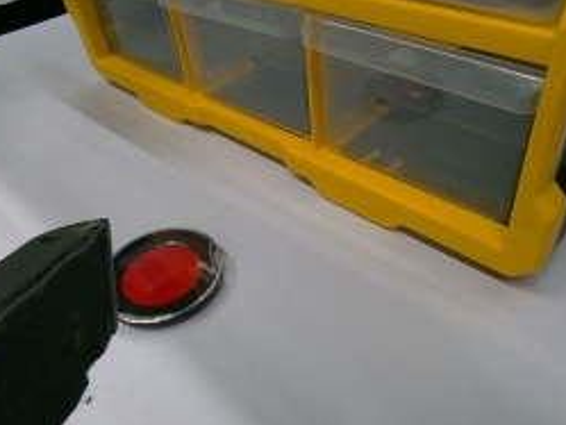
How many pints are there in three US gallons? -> There are 24 pints in three US gallons.
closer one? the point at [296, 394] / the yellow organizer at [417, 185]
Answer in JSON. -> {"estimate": "point at [296, 394]"}
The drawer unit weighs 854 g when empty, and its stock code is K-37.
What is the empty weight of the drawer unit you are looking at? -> 854 g
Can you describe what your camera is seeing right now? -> A yellow organizer with clear drawers stands on a white surface, with a round, clear-rimmed item with a red center in front of it and a dark gripper finger at the left edge.
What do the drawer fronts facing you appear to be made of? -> They appear to be made of clear plastic.
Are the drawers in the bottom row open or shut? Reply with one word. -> Shut
